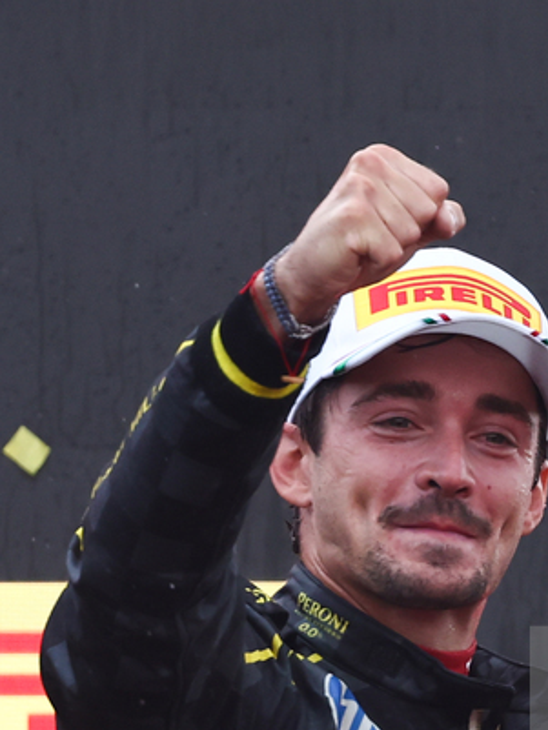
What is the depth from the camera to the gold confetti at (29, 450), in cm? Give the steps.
Opposite edges: (11, 437), (43, 464)
Physical span across the view: about 2.9 cm
Apparent span = sqrt((43 - 11)^2 + (464 - 437)^2) = 42 px
Focal length: about 19040 px
Depth = focal length * physical span / apparent span = 19040 * 2.9 / 42 = 1314.7 cm
